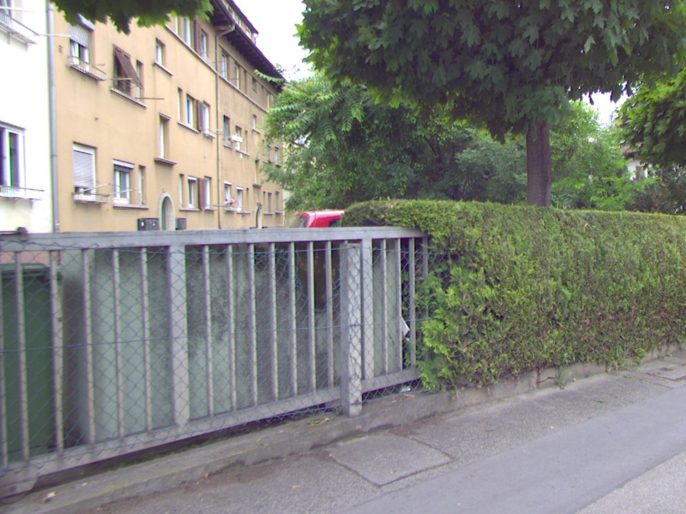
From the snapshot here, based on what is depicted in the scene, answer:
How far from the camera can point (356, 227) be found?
13.3ft

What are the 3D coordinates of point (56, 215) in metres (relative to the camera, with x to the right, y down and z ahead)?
(-6.00, -0.86, 13.36)

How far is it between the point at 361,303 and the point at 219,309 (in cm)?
92

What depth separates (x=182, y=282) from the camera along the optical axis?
3498mm

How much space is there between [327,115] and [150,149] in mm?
7337

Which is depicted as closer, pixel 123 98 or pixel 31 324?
pixel 31 324

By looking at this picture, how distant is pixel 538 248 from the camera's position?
193 inches

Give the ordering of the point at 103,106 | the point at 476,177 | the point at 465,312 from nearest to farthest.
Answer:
the point at 465,312
the point at 476,177
the point at 103,106

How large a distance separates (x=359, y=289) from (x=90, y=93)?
43.7 ft

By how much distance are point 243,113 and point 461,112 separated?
2677 cm

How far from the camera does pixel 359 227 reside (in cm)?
406

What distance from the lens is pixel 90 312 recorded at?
3.12 meters

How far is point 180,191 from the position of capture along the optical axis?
22.3 m

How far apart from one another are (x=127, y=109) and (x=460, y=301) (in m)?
15.3

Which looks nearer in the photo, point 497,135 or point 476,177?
point 497,135

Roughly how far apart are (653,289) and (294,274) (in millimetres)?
4329

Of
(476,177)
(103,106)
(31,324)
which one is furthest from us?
(103,106)

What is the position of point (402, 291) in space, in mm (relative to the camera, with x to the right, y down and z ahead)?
(435, 236, 4332)

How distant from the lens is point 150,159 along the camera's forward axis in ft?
62.6

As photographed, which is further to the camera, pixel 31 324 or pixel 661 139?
pixel 661 139

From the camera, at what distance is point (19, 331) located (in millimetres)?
2967

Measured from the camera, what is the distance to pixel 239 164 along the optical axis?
30391 millimetres

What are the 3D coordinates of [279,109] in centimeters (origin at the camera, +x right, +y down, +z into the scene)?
(-134, -306, 1303)
